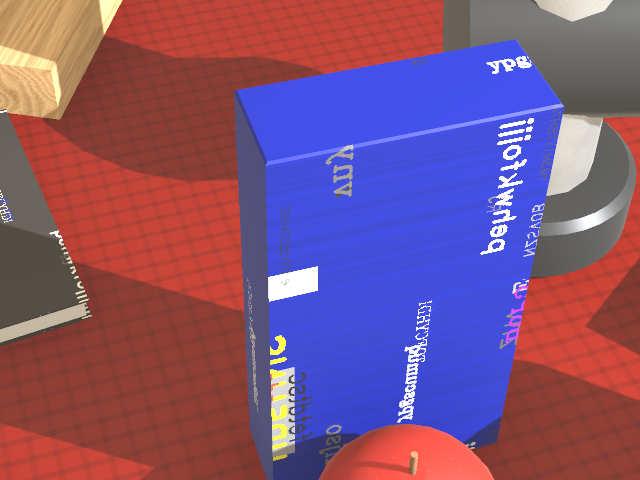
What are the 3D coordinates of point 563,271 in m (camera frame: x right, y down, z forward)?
(0.112, 0.015, 0.553)

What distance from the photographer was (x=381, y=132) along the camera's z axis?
356mm

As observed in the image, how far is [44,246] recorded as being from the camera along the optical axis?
0.552 m

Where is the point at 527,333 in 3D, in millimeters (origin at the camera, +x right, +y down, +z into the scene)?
(92, 42, 535)

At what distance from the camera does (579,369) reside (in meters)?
0.521

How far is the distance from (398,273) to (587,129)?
0.168 m

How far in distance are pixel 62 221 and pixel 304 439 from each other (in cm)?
19.6

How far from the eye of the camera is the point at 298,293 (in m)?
0.389

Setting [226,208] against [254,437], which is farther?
[226,208]

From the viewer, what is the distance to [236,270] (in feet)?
1.835

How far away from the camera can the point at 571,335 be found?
1.752 feet

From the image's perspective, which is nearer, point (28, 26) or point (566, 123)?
point (566, 123)

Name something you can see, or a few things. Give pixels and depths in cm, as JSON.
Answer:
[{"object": "box", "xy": [388, 246], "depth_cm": 38.7}]

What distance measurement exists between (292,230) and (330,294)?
3.6 centimetres

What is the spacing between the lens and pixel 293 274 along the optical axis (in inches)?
15.05

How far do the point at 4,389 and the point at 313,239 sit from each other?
0.653ft

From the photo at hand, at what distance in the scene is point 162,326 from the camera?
53.5 cm

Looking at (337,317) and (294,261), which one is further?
(337,317)
